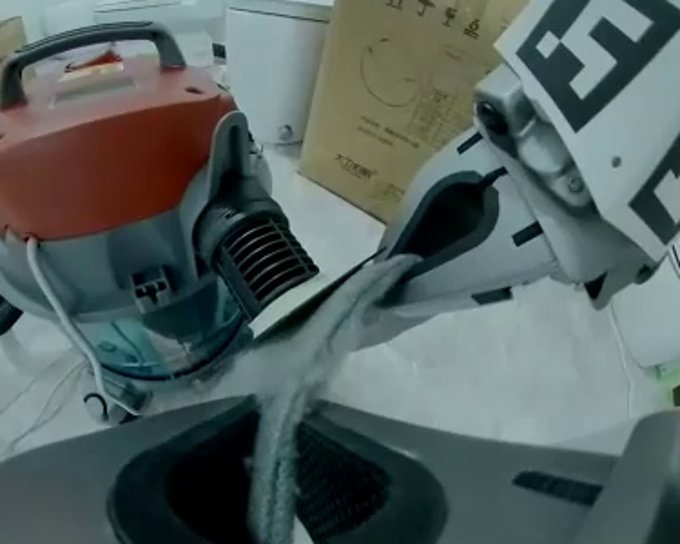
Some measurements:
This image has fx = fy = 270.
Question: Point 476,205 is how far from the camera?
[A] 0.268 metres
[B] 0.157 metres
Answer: [B] 0.157 metres

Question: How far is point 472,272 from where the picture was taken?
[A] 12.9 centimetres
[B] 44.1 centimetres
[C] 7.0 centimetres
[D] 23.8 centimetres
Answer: [A] 12.9 centimetres

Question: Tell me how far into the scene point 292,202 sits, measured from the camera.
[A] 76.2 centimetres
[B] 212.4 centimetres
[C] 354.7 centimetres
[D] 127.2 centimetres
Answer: [A] 76.2 centimetres

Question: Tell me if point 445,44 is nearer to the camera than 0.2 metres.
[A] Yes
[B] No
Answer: [B] No

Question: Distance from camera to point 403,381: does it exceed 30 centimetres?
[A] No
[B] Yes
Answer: [B] Yes

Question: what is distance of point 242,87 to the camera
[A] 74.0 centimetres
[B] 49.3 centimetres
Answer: [A] 74.0 centimetres

